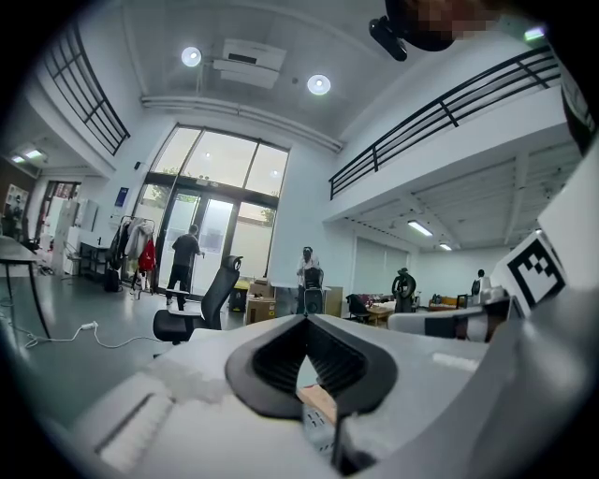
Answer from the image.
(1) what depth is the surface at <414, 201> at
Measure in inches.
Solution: about 80.0 inches
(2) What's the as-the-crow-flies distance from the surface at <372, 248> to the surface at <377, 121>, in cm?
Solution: about 346.5 centimetres
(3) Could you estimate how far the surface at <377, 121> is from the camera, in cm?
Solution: about 236.9 centimetres
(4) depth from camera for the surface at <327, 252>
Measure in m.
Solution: about 3.433 metres
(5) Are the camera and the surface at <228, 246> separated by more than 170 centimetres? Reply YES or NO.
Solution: YES
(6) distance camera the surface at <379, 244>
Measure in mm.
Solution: about 4332 millimetres
